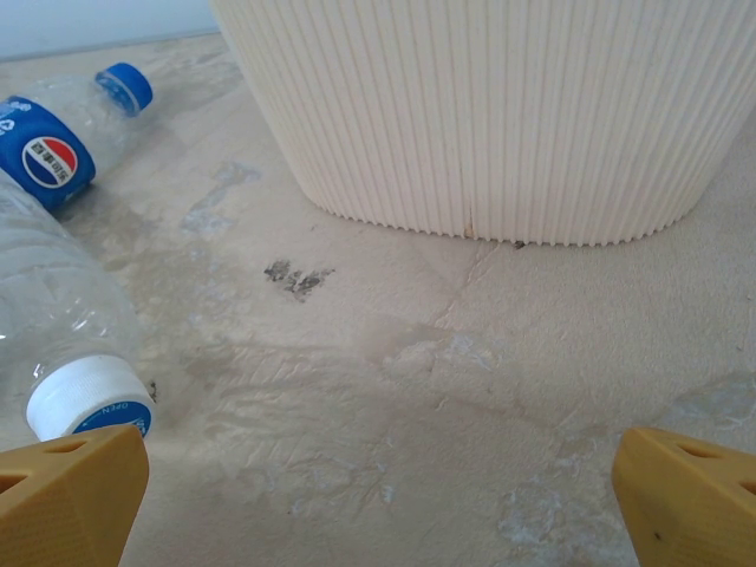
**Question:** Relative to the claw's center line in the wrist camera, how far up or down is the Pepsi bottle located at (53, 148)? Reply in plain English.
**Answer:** In the gripper frame, the vertical correction needed to align with the Pepsi bottle located at (53, 148) is 24 millimetres up.

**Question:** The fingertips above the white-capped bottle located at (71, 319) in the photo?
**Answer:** No.

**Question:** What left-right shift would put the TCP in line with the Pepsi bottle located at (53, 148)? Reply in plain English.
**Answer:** Centering the tool tip on the Pepsi bottle located at (53, 148) calls for a sideways translation of 177 millimetres left.

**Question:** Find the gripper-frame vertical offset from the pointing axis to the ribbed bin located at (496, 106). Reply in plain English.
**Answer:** The up/down offset of the ribbed bin located at (496, 106) from the tool axis, in the gripper's own frame, is 56 millimetres up.

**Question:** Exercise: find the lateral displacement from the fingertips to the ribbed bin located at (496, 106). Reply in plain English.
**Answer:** Laterally, the ribbed bin located at (496, 106) lies away from the gripper tips by 36 millimetres right.

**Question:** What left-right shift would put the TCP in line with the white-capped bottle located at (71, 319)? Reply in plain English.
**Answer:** To line the gripper up with the white-capped bottle located at (71, 319), it needs to move 103 millimetres left.

